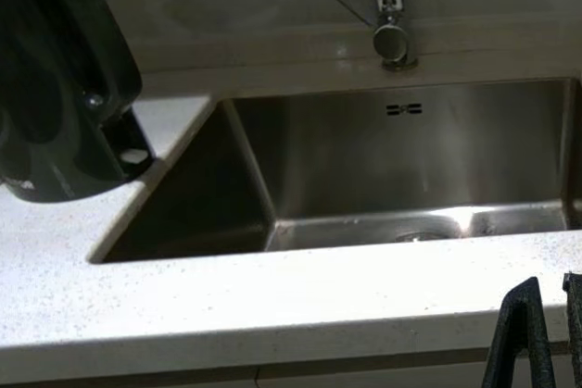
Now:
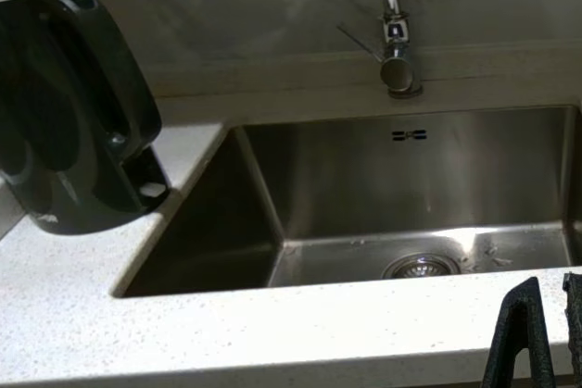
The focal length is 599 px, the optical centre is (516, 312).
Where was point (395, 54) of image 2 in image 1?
[388, 22]
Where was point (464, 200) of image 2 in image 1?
[461, 175]
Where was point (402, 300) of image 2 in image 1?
[396, 263]
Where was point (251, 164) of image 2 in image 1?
[240, 137]
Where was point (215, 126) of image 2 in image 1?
[203, 98]
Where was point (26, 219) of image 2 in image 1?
[2, 187]
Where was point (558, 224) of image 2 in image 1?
[557, 203]
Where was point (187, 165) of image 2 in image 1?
[173, 135]
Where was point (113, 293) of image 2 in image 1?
[90, 259]
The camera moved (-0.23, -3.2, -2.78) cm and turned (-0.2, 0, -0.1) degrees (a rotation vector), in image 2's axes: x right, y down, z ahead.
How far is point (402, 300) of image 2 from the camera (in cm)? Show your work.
Match in image 1: (396, 263)
Lens distortion: small
Corrected for the turn = (396, 263) rotated by (0.2, 0, 0.1) degrees = (396, 261)
Disparity in y = 261 - 300 = -39 px
Pixels from centre = 261 - 312 = -51 px
Depth = (focal length * move down - pixels from centre * move ahead) / disparity = (599 * (-3.2) - (-51) * (-2.78)) / (-39) = (-1916.8 - 141.78) / (-39) = -2058.58 / (-39) = 52.8 cm
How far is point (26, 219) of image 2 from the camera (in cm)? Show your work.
Match in image 1: (2, 187)
Lens distortion: too large to triangulate
Depth: about 65.9 cm
